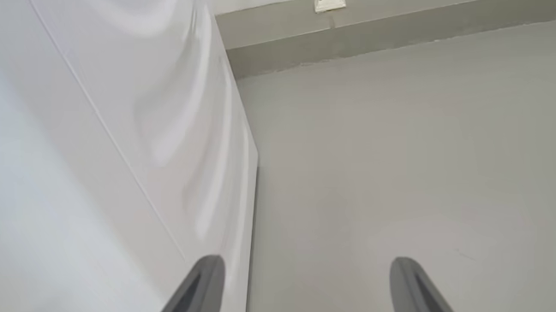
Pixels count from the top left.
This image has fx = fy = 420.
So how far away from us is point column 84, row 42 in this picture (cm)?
Depth: 25.3cm.
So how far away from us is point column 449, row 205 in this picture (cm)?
Depth: 53.5cm.
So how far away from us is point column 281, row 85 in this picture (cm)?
Depth: 87.3cm.
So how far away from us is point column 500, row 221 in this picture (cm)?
Depth: 49.5cm.
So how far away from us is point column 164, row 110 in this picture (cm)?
Depth: 35.2cm.
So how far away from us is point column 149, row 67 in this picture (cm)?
Depth: 33.6cm.
